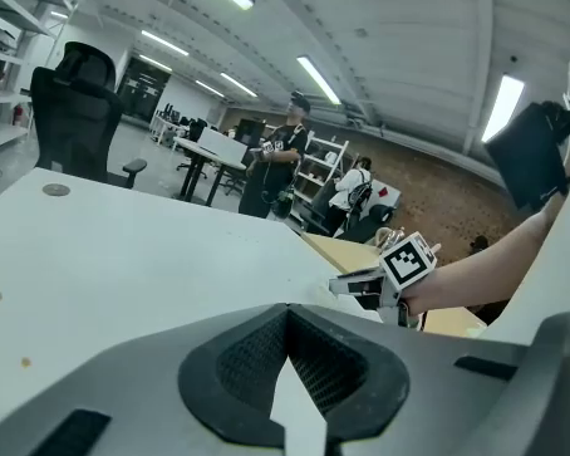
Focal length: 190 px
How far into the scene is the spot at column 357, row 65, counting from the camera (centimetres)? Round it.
about 217 centimetres

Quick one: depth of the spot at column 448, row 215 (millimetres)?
about 2738 millimetres

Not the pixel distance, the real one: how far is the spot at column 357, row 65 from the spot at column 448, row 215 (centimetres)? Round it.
about 292 centimetres

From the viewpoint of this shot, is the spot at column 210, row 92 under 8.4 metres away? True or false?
true

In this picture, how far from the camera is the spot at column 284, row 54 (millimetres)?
about 2665 millimetres

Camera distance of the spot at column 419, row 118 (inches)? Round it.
about 101 inches

